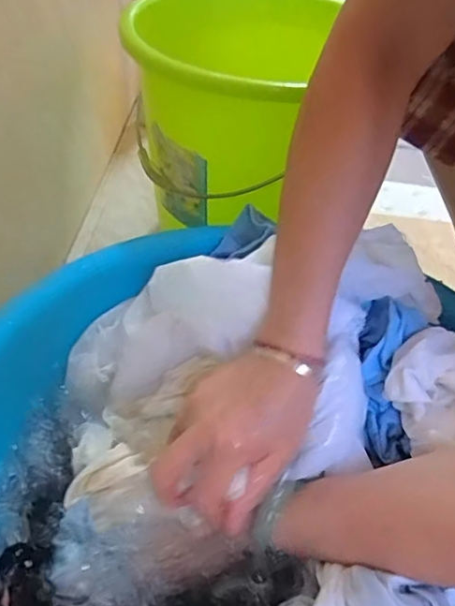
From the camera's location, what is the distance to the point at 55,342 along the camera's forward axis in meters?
0.483

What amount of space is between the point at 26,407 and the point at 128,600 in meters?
0.184

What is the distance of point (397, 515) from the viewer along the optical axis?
0.315 meters

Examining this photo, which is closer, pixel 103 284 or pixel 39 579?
pixel 39 579

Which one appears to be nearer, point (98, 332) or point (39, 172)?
point (98, 332)

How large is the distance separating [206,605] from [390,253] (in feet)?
0.961

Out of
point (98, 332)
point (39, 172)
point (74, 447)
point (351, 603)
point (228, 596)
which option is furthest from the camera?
point (39, 172)

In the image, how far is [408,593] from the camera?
1.021 ft

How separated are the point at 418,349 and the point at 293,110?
252 millimetres

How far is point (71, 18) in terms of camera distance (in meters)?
0.686

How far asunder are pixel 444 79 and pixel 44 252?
1.548 feet

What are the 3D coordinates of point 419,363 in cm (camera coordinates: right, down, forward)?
(13.4, 4.2, 37.5)

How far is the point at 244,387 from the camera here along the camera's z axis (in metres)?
0.379

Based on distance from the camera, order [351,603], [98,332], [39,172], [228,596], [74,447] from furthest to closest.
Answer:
[39,172]
[98,332]
[74,447]
[228,596]
[351,603]

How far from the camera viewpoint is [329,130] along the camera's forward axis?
0.351m

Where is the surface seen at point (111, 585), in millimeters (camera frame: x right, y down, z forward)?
(-75, 184, 361)

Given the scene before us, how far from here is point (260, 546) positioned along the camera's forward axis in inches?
14.83

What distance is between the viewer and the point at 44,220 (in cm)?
64.5

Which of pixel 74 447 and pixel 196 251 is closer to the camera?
pixel 74 447

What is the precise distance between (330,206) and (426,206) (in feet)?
1.930

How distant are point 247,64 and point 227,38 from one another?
40 millimetres

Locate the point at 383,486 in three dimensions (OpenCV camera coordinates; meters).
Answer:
(0.096, 0.112, 0.332)

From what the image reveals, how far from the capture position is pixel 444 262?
2.649 ft
